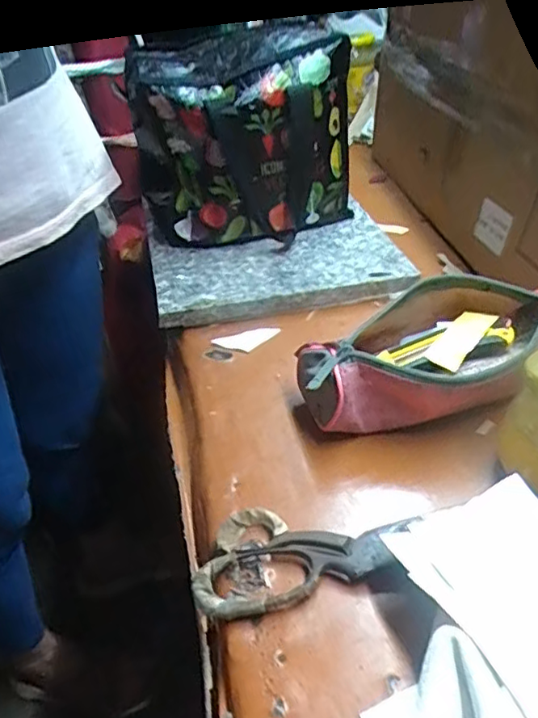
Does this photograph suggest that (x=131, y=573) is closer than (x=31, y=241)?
No

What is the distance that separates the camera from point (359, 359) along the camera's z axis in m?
0.430

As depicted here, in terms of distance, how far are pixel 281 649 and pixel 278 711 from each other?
0.104 ft

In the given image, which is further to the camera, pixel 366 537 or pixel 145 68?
pixel 145 68

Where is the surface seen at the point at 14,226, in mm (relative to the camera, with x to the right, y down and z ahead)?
(-207, -108, 488)

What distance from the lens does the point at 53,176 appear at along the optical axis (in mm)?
505

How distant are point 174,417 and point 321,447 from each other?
140 millimetres

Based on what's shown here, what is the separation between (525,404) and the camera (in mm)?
372

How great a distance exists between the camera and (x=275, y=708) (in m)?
0.305

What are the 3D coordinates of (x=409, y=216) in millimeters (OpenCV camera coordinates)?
(176, -179, 752)

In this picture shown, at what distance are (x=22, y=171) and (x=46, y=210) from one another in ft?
0.184

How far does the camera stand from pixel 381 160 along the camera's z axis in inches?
33.26

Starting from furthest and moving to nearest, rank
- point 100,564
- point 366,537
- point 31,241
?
point 100,564
point 31,241
point 366,537

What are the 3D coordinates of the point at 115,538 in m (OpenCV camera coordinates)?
(-0.257, 0.300, 1.000)

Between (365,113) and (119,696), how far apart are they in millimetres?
965

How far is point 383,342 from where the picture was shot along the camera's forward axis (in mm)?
490

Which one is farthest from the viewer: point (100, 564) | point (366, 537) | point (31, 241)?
point (100, 564)

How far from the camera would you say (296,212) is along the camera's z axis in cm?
64.2

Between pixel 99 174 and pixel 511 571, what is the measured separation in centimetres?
48.4

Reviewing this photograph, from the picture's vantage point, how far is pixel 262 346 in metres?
0.558

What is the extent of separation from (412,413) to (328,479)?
0.079 meters

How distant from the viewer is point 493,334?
458 mm

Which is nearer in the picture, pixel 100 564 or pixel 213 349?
pixel 213 349
